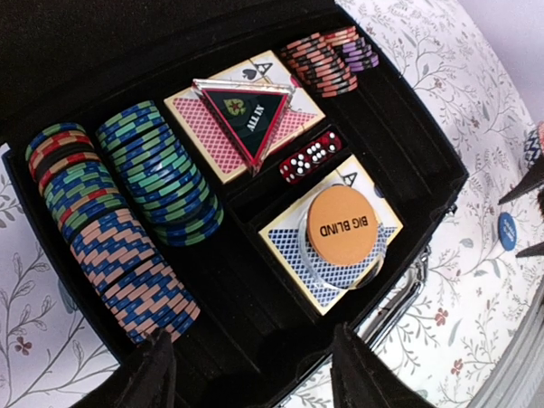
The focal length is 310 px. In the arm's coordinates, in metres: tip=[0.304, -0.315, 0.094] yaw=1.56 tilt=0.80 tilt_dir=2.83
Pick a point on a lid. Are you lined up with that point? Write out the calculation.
Lid: at (41, 30)
Going straight down, the gripper lands at: (216, 320)
Gap right in the picture ≈ -0.108 m
Gap up in the picture ≈ 0.134 m
Picture right, in the arm's axes = (cos(yaw), sin(yaw)) = (cos(1.56), sin(1.56)) = (0.011, 1.000)
Picture up, in the arm's axes = (-sin(yaw), cos(yaw)) = (-1.000, 0.011)
Move = gap right * picture right + gap up * picture up = -0.108 * (0.011, 1.000) + 0.134 * (-1.000, 0.011) = (-0.135, -0.107) m
New position = tip + move = (0.304, -0.315) + (-0.135, -0.107) = (0.169, -0.422) m
Length of the move = sqrt((-0.135)^2 + (-0.107)^2) = 0.172 m
Lined up (within 0.02 m)? 0.172 >= 0.02, so no
